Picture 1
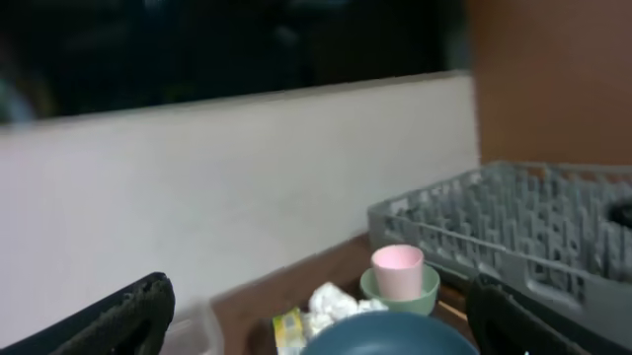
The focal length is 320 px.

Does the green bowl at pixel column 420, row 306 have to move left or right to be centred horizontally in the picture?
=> left
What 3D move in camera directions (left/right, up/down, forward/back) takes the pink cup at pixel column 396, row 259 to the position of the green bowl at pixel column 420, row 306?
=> right: 2.1 centimetres, down: 5.2 centimetres, back: 5.6 centimetres
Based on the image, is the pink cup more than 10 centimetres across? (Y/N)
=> N
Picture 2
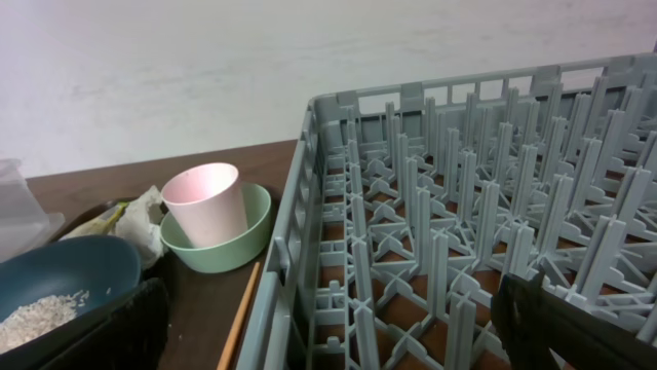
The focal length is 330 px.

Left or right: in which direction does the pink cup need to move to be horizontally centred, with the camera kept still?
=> right
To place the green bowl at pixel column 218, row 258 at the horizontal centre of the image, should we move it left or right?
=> right
